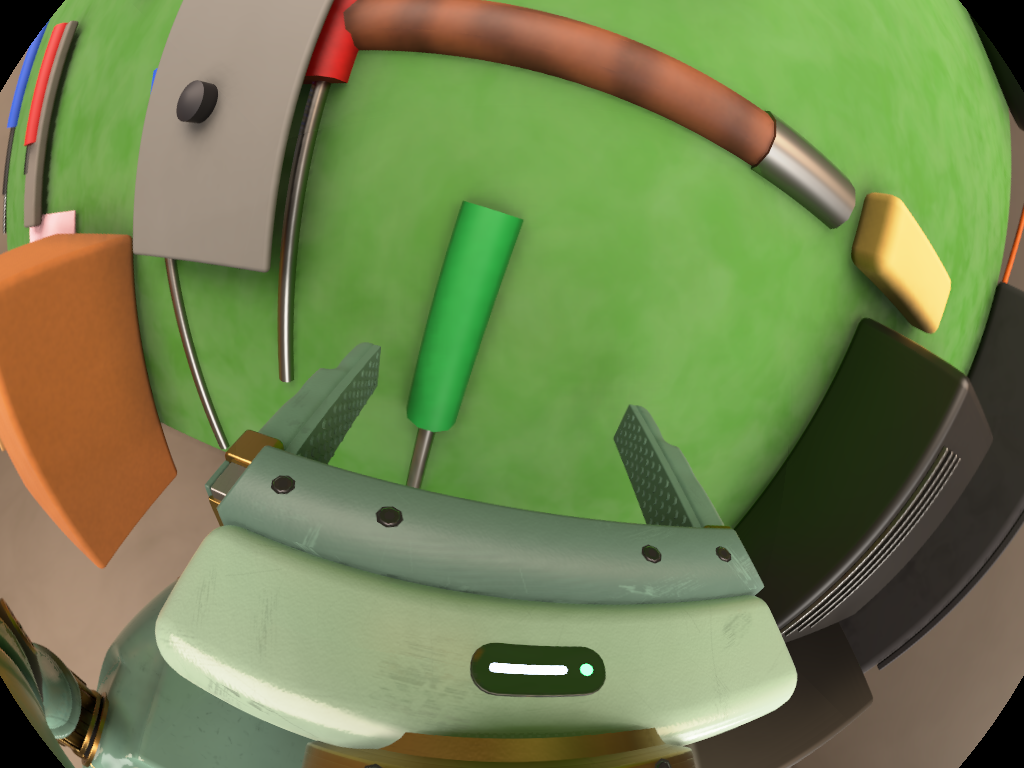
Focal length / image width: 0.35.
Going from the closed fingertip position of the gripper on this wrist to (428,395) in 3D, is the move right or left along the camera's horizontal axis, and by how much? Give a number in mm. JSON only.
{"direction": "left", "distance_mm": 37}

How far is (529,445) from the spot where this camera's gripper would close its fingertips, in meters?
0.056

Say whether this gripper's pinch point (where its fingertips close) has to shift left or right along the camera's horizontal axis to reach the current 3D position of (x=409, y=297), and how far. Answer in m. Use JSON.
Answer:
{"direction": "left", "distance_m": 0.045}

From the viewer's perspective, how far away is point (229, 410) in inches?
7.45

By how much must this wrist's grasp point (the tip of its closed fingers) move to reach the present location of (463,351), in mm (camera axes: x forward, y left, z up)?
(7, 19, 20)

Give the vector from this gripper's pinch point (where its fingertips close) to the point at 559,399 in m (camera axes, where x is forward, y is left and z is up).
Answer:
(0.032, -0.028, -0.003)

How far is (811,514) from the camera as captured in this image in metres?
0.167

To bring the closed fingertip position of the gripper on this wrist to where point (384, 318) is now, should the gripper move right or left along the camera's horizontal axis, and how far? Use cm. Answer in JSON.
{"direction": "left", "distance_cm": 5.9}

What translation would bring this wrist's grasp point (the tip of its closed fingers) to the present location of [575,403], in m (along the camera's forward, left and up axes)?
(0.033, -0.037, -0.005)

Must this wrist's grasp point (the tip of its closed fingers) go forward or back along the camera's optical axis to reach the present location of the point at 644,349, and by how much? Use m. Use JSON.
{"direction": "forward", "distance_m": 0.019}

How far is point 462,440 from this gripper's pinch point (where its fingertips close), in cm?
5.7

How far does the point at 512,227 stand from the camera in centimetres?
13.6

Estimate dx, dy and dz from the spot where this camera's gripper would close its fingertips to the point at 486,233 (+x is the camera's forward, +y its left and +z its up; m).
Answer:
(-0.019, 0.007, 0.065)

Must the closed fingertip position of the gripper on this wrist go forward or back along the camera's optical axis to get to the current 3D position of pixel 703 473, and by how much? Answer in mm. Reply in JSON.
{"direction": "forward", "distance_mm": 60}

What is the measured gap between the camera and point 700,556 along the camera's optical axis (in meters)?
0.063

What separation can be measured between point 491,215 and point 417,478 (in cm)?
15.2

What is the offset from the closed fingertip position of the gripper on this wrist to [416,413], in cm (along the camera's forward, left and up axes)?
(2.2, 4.5, -1.0)

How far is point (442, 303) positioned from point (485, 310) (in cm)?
1.9

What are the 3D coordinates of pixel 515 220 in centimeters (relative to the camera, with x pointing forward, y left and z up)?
(13.5, -0.1, 6.7)
